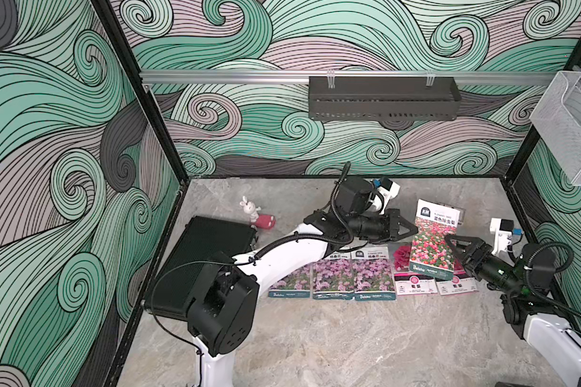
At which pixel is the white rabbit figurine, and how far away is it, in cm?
(250, 207), 104.7 cm
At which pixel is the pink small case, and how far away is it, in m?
(263, 221), 1.102 m
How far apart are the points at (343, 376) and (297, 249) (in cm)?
41.0
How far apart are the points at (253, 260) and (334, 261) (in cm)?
50.2
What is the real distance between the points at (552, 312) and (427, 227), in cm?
29.2
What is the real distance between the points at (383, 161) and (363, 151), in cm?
8.5
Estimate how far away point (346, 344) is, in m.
0.859
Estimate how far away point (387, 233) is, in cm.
72.9
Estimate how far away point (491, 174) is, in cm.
127.4
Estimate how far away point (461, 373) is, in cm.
81.5
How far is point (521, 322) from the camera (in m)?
0.624
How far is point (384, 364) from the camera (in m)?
0.828
